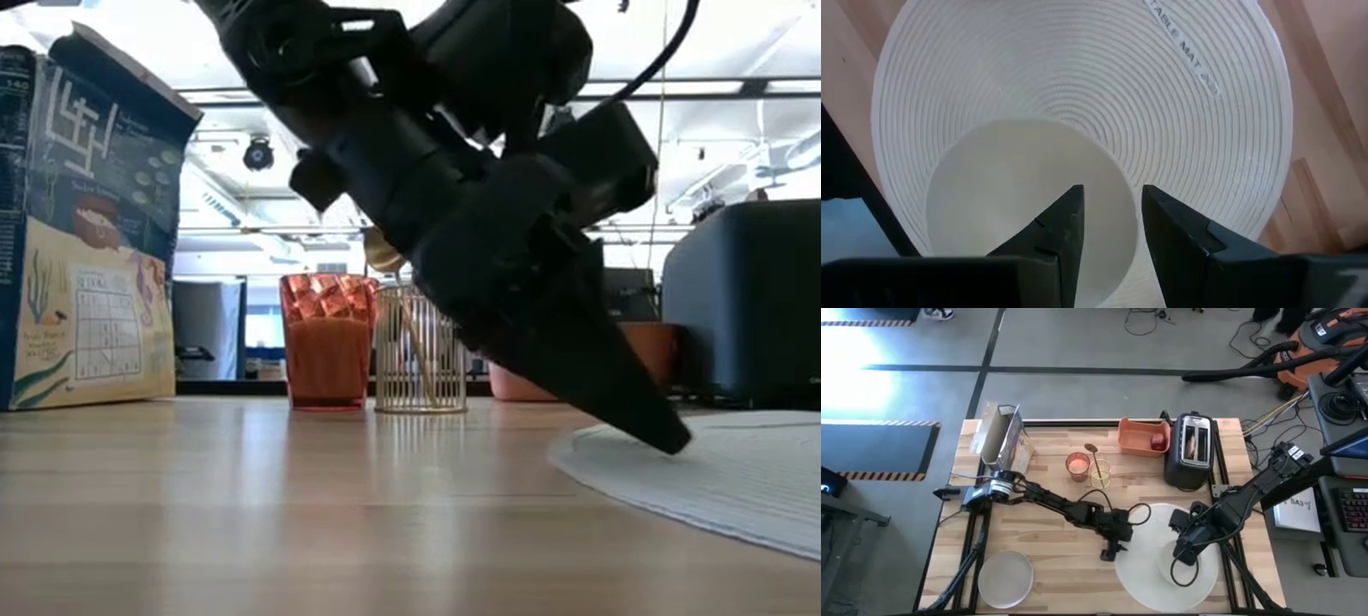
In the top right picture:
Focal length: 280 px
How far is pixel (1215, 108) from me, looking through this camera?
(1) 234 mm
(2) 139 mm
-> (1)
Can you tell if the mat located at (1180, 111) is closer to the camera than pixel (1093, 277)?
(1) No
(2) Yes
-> (2)
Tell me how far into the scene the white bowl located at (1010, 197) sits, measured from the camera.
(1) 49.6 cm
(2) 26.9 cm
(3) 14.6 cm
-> (2)
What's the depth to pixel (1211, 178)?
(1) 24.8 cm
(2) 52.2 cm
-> (1)
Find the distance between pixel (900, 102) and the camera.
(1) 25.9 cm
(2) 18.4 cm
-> (1)
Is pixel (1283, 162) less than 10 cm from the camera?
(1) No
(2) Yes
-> (1)
